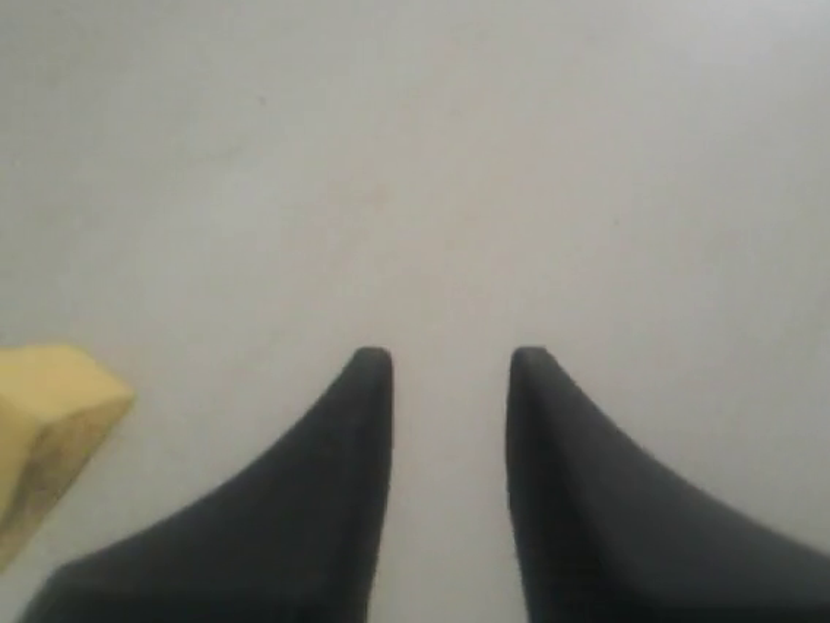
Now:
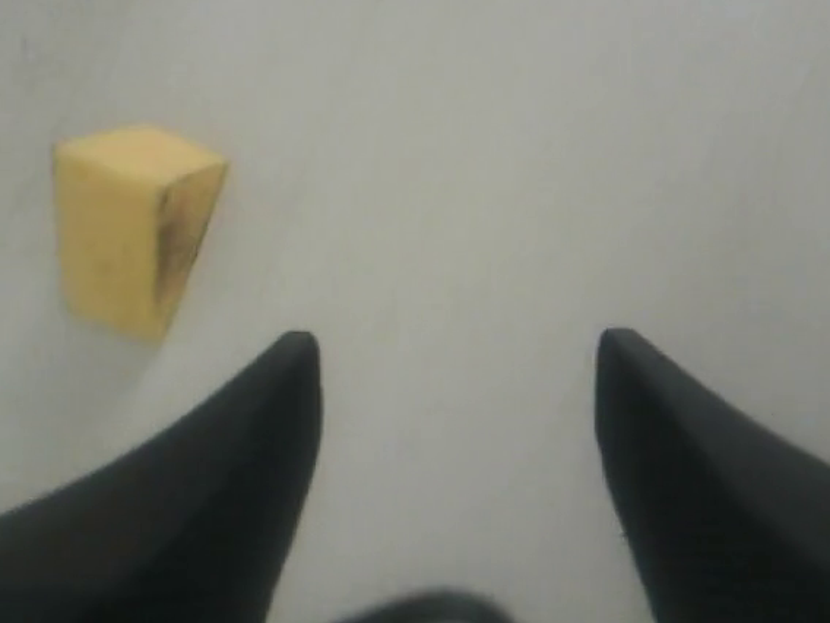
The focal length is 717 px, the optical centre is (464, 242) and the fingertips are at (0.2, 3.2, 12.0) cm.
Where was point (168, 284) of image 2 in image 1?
[15, 522]
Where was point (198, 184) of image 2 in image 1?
[86, 422]
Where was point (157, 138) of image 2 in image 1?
[68, 360]
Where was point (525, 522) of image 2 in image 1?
out of view
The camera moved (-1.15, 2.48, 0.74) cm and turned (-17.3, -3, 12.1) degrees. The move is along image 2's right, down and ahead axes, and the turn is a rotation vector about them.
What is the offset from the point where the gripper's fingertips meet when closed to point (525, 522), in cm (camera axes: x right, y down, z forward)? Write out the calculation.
Match in image 1: out of view, so can't triangulate
Depth by eye ≈ 24.6 cm
Right of the camera = (x - centre x) · depth / focal length = (525 - 464) · 24.6 / 717 = 2.1 cm
Down from the camera = (y - centre y) · depth / focal length = (522 - 242) · 24.6 / 717 = 9.6 cm
From the fingertips = (right, down, depth) - fingertips = (2.1, 9.6, 24.6) - (0.2, 3.2, 12.0) = (1.9, 6.4, 12.6) cm
If I closed now, would that point be between the fingertips? no
